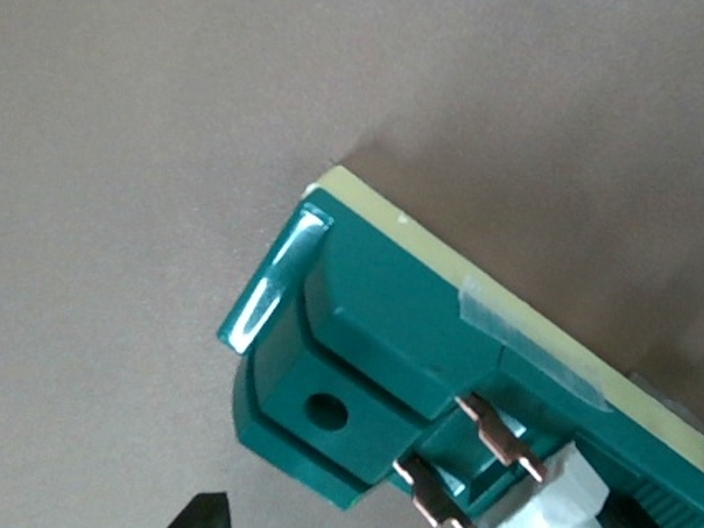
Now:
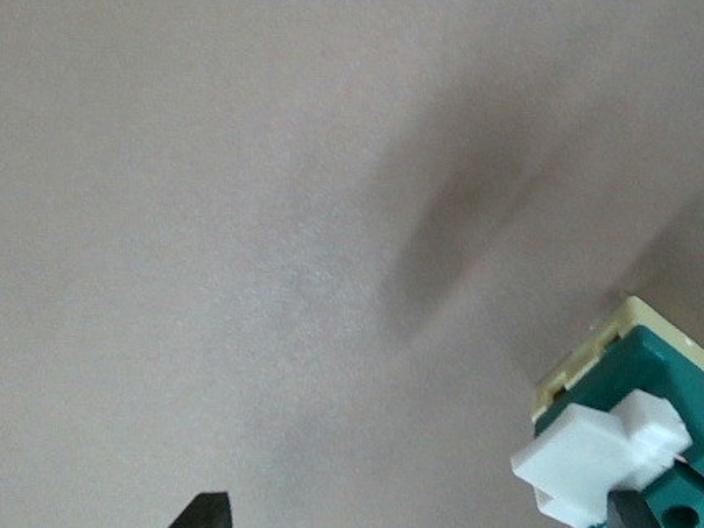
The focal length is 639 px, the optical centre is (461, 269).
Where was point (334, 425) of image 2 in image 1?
[51, 344]
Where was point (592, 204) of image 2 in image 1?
[273, 49]
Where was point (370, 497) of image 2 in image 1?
[107, 433]
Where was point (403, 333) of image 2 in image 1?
[101, 225]
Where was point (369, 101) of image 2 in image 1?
out of view
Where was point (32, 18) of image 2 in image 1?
out of view
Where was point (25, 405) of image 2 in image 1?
out of view
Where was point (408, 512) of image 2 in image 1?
[151, 450]
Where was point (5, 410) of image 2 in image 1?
out of view
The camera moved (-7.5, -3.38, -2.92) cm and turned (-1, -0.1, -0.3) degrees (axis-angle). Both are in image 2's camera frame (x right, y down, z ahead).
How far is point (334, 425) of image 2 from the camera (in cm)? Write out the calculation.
Same point in image 1: (51, 344)
Lens distortion: small
Corrected for the turn = (51, 344) rotated by (1, 0.1, 0.3) degrees = (53, 331)
Shift in x = 53 - 334 = -281 px
Pixels from centre = 53 - 461 = -408 px
Depth = (focal length * move right - pixels from centre * move ahead) / shift = (639 * (-7.5) - (-408) * (-2.92)) / (-281) = (-4792.5 - 1191.36) / (-281) = -5983.86 / (-281) = 21.3 cm
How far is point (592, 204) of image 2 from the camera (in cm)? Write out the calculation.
Same point in image 1: (273, 49)
Lens distortion: small
Corrected for the turn = (273, 49) rotated by (1, 0.1, 0.3) degrees = (274, 36)
Shift in x = 274 - 592 = -318 px
Pixels from centre = 274 - 461 = -187 px
Depth = (focal length * move right - pixels from centre * move ahead) / shift = (639 * (-7.5) - (-187) * (-2.92)) / (-318) = (-4792.5 - 546.04) / (-318) = -5338.54 / (-318) = 16.8 cm
